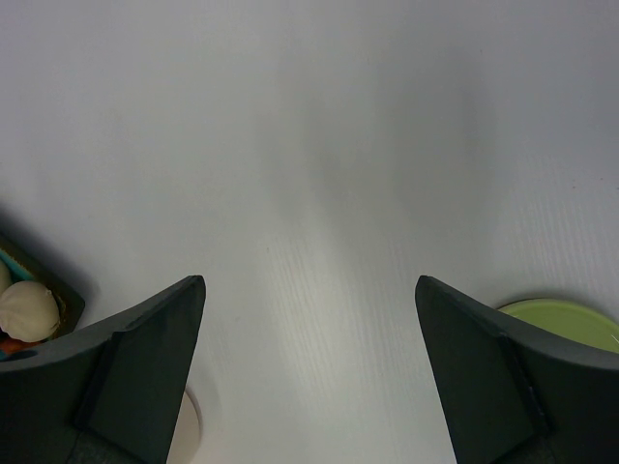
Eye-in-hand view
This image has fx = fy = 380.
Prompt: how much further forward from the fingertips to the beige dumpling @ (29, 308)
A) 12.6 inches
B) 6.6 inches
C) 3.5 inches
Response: C)

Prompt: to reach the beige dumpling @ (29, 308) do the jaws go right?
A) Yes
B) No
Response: B)

